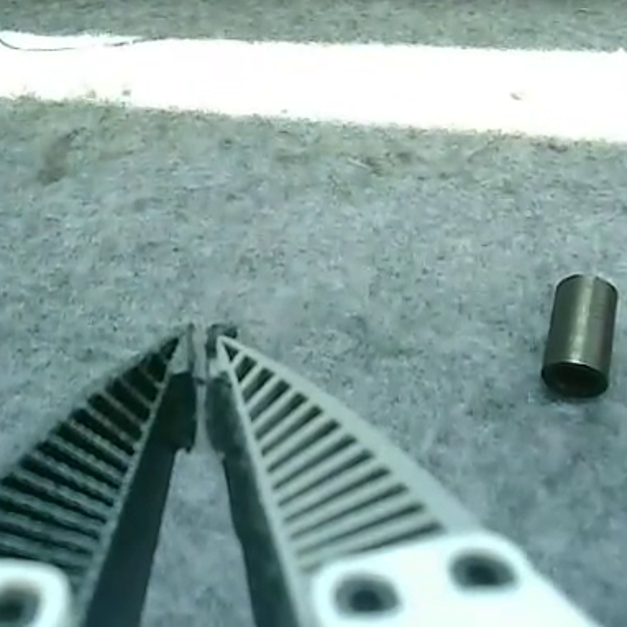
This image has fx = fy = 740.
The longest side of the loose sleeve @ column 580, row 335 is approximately 4 cm.
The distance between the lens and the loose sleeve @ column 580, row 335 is 22 cm.
